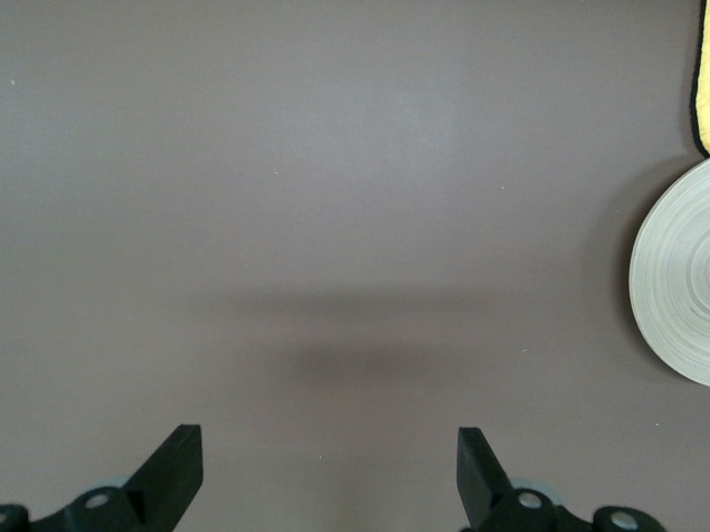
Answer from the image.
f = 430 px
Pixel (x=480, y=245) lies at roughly 21 inches from the camera.
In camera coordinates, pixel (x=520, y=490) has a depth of 4 inches.
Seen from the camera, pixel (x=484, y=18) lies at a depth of 20 inches.
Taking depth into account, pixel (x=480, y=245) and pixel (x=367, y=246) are 6 inches apart.
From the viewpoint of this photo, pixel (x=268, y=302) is 22 inches away.
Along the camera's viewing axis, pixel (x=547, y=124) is 20 inches out.
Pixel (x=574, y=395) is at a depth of 22 inches.
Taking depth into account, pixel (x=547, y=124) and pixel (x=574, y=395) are 14 inches apart.
